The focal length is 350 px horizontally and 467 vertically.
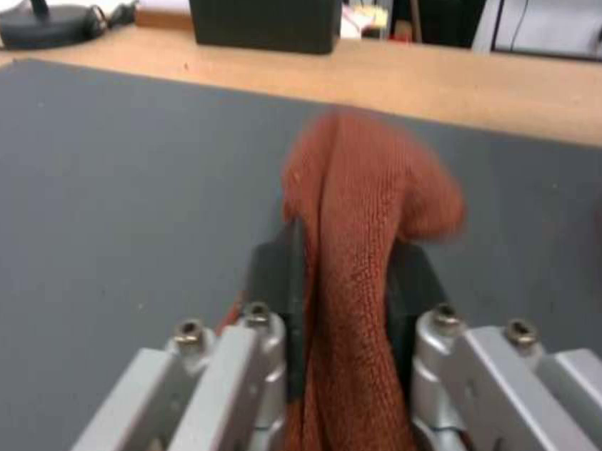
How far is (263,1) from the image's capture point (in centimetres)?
52.9

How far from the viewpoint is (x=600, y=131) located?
369 mm

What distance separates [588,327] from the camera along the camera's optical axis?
0.198 meters

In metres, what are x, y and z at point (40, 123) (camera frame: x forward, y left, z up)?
(0.379, 0.285, 0.084)

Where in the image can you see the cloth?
(359,220)

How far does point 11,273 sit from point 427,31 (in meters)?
2.622

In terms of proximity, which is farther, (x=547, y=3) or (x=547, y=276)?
(x=547, y=3)

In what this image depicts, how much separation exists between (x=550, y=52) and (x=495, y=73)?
2339 millimetres

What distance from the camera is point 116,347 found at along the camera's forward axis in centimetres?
18.9

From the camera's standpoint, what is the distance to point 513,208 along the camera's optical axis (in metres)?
0.276

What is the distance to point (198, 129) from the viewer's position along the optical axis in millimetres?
371

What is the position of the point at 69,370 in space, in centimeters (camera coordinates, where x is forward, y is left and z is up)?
(18.0, 12.0, -5.7)

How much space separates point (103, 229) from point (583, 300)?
325 mm

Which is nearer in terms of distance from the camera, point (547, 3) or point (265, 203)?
point (265, 203)

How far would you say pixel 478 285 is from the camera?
22.0 centimetres

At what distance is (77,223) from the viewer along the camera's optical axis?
0.862 ft

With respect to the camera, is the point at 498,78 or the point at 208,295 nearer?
the point at 208,295

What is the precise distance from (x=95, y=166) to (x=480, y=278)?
0.327 m
